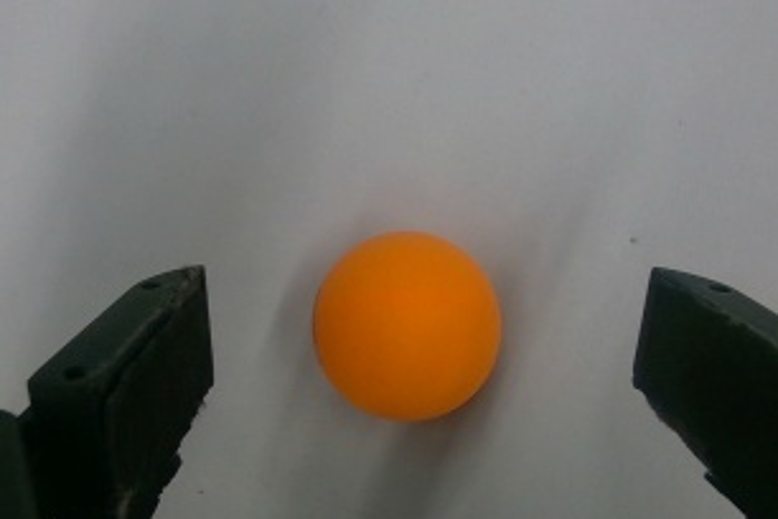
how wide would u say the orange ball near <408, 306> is Approx. 3.8cm
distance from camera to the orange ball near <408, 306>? Approx. 10.6cm
